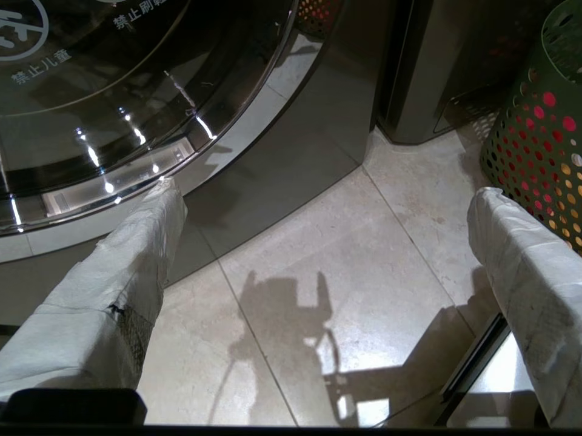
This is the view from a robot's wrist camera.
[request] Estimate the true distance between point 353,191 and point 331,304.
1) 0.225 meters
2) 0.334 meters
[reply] 1)
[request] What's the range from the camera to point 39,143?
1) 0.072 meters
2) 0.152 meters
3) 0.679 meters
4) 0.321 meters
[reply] 4)
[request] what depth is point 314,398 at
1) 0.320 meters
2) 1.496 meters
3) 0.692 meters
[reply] 3)
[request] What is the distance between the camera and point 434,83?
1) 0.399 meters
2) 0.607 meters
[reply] 2)
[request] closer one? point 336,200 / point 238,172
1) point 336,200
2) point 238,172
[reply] 2)
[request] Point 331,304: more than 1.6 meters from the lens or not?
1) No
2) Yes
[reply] 1)
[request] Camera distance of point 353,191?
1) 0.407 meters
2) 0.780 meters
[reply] 2)
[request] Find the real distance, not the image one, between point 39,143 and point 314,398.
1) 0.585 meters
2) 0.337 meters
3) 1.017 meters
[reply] 1)
